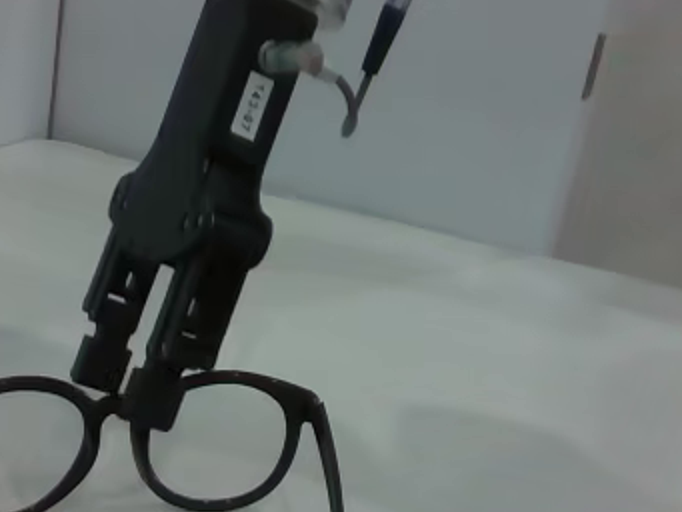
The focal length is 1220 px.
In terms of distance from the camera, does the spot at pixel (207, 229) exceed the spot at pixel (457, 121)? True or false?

False

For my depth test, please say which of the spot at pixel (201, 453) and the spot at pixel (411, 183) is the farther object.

The spot at pixel (411, 183)

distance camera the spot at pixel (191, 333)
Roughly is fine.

Roughly 40 cm

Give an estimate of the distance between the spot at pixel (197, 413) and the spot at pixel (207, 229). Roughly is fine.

Roughly 15 cm

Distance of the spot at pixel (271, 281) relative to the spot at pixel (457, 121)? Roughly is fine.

Roughly 23 cm

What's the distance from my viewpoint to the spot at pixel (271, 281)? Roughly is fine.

Roughly 72 cm

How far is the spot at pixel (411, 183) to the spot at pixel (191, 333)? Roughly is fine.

Roughly 52 cm

